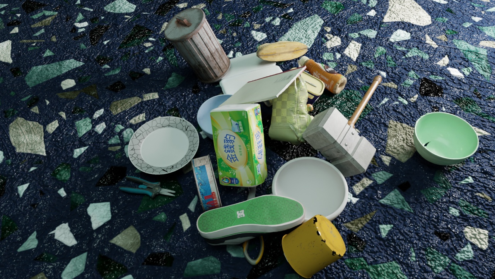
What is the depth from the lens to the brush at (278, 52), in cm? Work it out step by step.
Edge pixels: (256, 53), (307, 48)
True span across the line of sight ≈ 16.8 cm
Span in the image = √((307 - 256)² + (53 - 48)²) = 51 px
Focal length ≈ 350 px
Distance = focal length · true span / span in the image = 350 · 16.8 / 51 = 115.3 cm
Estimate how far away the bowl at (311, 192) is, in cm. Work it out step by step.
Edge pixels: (271, 189), (348, 189)
True span across the line of sight ≈ 18.4 cm
Span in the image = 348 - 271 = 77 px
Distance = focal length · true span / span in the image = 350 · 18.4 / 77 = 83.6 cm
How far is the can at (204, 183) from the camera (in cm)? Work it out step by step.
Edge pixels: (199, 157), (212, 208)
True span across the line of sight ≈ 12.7 cm
Span in the image = √((212 - 199)² + (208 - 157)²) = 53 px
Distance = focal length · true span / span in the image = 350 · 12.7 / 53 = 83.9 cm
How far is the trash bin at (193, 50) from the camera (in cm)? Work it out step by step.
Edge pixels: (174, 15), (223, 75)
True span across the line of sight ≈ 23.4 cm
Span in the image = √((223 - 174)² + (75 - 15)²) = 77 px
Distance = focal length · true span / span in the image = 350 · 23.4 / 77 = 106.4 cm
